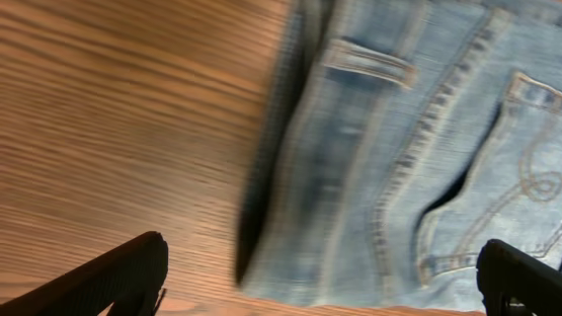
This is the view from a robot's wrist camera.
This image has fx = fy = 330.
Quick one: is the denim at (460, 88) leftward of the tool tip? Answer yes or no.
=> No.
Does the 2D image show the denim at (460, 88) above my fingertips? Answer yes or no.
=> Yes.
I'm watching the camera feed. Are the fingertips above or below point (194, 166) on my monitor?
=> The fingertips appear below point (194, 166) in the 2D image.
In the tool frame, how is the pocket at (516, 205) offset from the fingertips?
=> Move the gripper 139 millimeters to the right, 77 millimeters down and 119 millimeters forward.
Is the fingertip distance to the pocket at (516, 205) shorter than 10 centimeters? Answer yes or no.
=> No.
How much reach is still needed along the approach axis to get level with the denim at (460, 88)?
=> About 100 millimeters, forward only.
